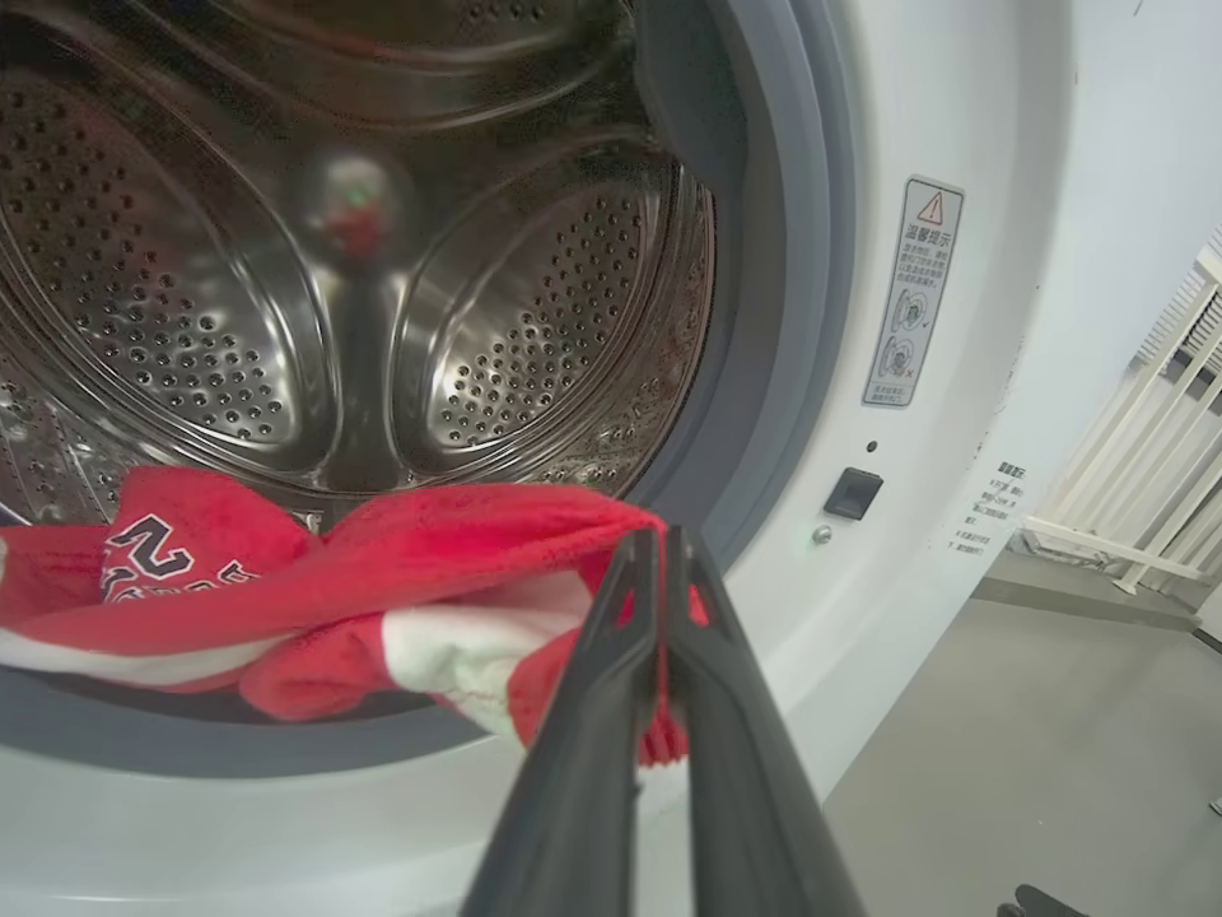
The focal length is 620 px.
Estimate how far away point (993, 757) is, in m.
0.933
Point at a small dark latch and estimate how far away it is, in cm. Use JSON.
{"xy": [849, 492], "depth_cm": 25.1}
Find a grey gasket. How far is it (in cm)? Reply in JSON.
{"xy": [787, 320], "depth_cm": 20.2}
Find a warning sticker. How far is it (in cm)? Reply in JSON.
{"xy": [912, 294], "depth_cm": 21.6}
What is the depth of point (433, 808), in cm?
25.4
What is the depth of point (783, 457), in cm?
22.9
